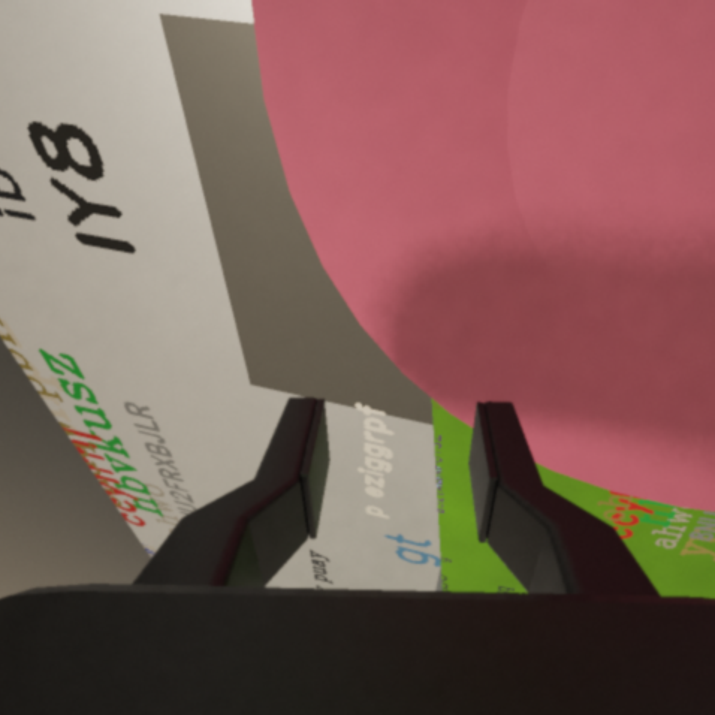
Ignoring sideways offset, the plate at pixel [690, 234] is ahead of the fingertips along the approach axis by 3cm.
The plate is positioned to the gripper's right.
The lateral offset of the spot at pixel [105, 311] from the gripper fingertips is 12cm left.
